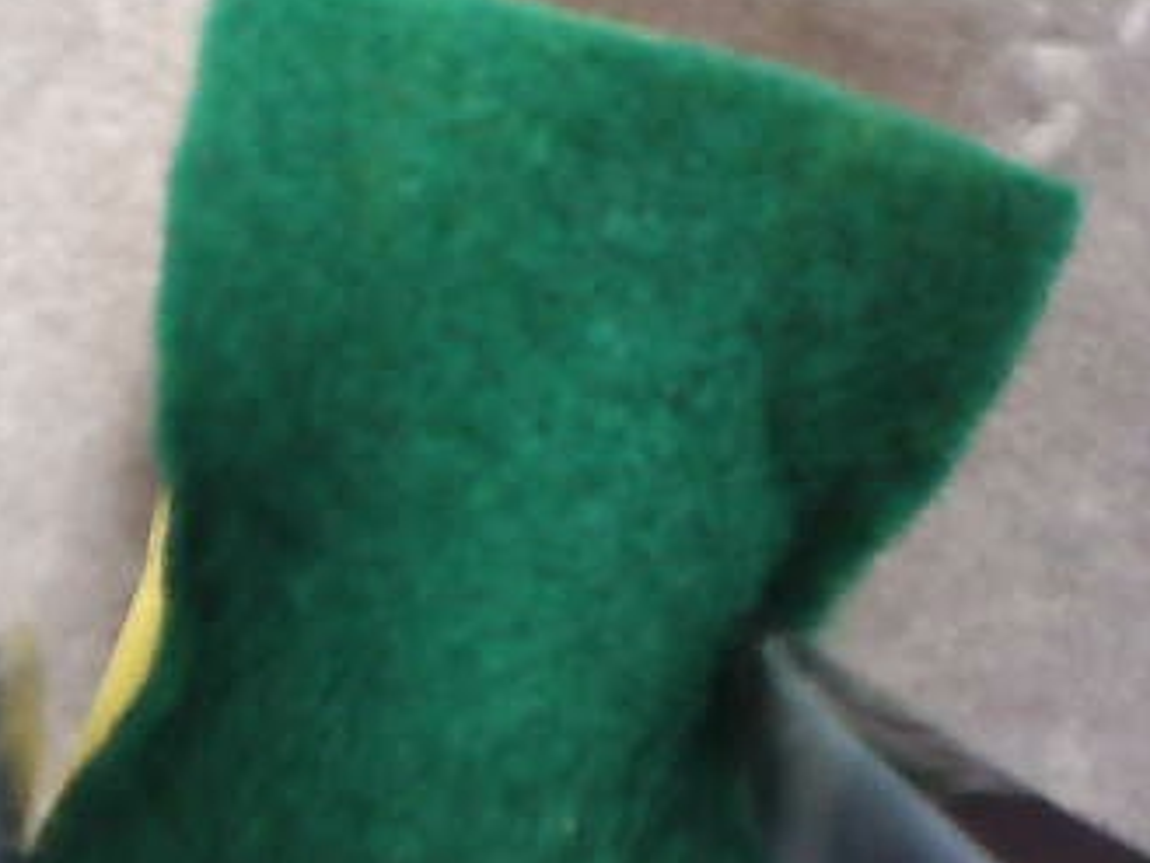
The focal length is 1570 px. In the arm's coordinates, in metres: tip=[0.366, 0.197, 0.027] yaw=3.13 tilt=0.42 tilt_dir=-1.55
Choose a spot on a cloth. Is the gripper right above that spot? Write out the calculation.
Cloth: at (547, 585)
Where the gripper would land: (397, 669)
Error right in the picture ≈ 0.011 m
Error up in the picture ≈ 0.009 m
Picture right, in the arm's axes = (cos(yaw), sin(yaw)) = (cos(3.13), sin(3.13)) = (-1.000, 0.012)
Picture up, in the arm's axes = (-sin(yaw), cos(yaw)) = (-0.012, -1.000)
Move = error right × picture right + error up × picture up = 0.011 × (-1.000, 0.012) + 0.009 × (-0.012, -1.000) = (-0.011, -0.009) m
Goal = tip + move = (0.366, 0.197) + (-0.011, -0.009) = (0.355, 0.188) m
Distance to move = √((-0.011)² + (-0.009)²) = 0.014 m
Lined up (within 0.02 m)? 0.014 < 0.02, so yes
